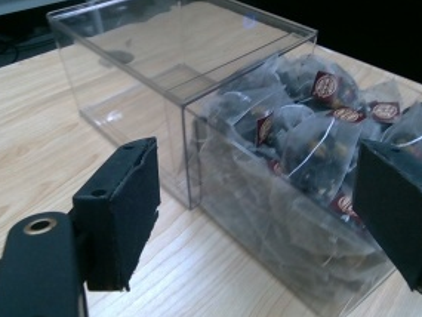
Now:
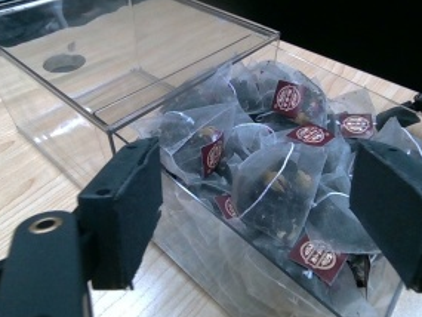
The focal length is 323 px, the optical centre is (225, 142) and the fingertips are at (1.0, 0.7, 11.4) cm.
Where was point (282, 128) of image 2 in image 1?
[320, 110]
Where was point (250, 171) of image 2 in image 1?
[296, 140]
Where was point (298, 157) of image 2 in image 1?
[336, 131]
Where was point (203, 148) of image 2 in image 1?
[258, 121]
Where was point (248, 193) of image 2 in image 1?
[294, 157]
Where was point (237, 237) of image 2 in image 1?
[288, 188]
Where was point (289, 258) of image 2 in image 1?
[329, 207]
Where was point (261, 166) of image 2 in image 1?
[305, 136]
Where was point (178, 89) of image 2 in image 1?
[232, 76]
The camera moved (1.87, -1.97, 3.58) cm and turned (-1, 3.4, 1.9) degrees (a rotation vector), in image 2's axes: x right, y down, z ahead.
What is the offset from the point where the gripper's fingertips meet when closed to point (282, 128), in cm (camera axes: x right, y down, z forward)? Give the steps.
Same point in image 1: (320, 110)
Lens distortion: small
Corrected for the turn = (320, 110) rotated by (1, -3.4, -1.9) degrees = (298, 102)
Shift in y = 102 − 128 = -26 px
Pixels from centre = 102 − 142 = -40 px
Depth = (focal length × move down − pixels from centre × move ahead) ÷ shift = (323 × (-1.97) − (-40) × 3.58) ÷ (-26) = (-636.31 − (-143.2)) ÷ (-26) = -493.11 ÷ (-26) = 19.0 cm
Right of the camera = (x − centre x) × depth ÷ focal length = (282 − 225) × 19.0 ÷ 323 = 3.4 cm
Down from the camera = (y − centre y) × depth ÷ focal length = (128 − 142) × 19.0 ÷ 323 = -0.8 cm
Offset = (right, down, depth) − fingertips = (3.4, -0.8, 19.0) − (1.0, 0.7, 11.4) = (2.4, -1.5, 7.6) cm
Between the fingers? no
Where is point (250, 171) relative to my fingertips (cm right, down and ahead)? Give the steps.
Same point in image 1: (296, 140)
Lens distortion: small
Corrected for the turn = (296, 140) rotated by (1, -3.4, -1.9) degrees = (276, 132)
Shift in y = 132 − 171 = -39 px
Pixels from centre = 132 − 142 = -10 px
Depth = (focal length × move down − pixels from centre × move ahead) ÷ shift = (323 × (-1.97) − (-10) × 3.58) ÷ (-39) = (-636.31 − (-35.8)) ÷ (-39) = -600.51 ÷ (-39) = 15.4 cm
Right of the camera = (x − centre x) × depth ÷ focal length = (250 − 225) × 15.4 ÷ 323 = 1.2 cm
Down from the camera = (y − centre y) × depth ÷ focal length = (171 − 142) × 15.4 ÷ 323 = 1.4 cm
Offset = (right, down, depth) − fingertips = (1.2, 1.4, 15.4) − (1.0, 0.7, 11.4) = (0.2, 0.7, 4.0) cm
Between the fingers? no
